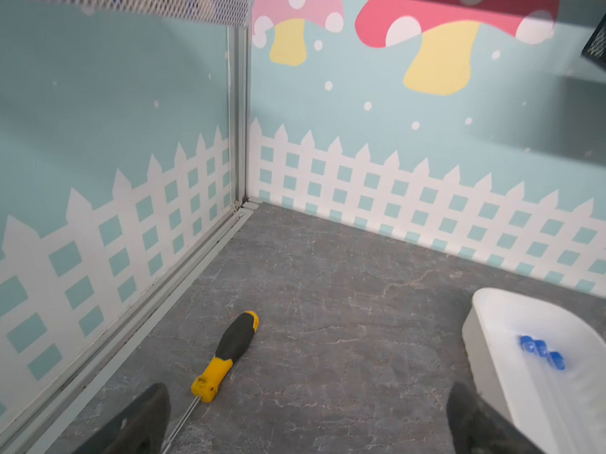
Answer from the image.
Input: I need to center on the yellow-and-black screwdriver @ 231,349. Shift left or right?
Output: left
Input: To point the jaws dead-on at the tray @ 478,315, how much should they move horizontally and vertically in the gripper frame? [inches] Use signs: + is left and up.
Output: (-8.9, -6.2)
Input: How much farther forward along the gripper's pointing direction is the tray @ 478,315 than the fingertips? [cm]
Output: 22.2
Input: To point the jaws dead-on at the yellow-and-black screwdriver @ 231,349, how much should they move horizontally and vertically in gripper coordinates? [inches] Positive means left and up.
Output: (3.3, -6.2)
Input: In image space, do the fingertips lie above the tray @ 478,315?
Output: no
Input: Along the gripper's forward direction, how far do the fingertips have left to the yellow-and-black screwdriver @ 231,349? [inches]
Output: 6.7
